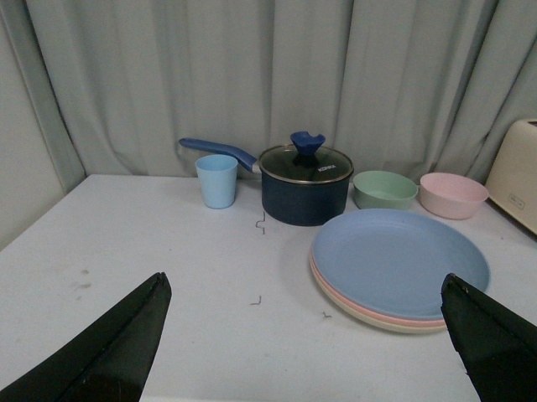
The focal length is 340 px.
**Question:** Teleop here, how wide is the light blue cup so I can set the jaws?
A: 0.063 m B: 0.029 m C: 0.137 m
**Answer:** A

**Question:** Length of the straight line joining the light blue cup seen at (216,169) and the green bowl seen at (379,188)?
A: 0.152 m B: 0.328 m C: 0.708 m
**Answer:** B

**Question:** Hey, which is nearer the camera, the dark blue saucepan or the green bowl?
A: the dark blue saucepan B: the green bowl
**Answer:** A

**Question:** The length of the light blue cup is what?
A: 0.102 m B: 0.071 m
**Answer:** A

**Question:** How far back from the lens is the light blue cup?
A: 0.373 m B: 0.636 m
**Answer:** B

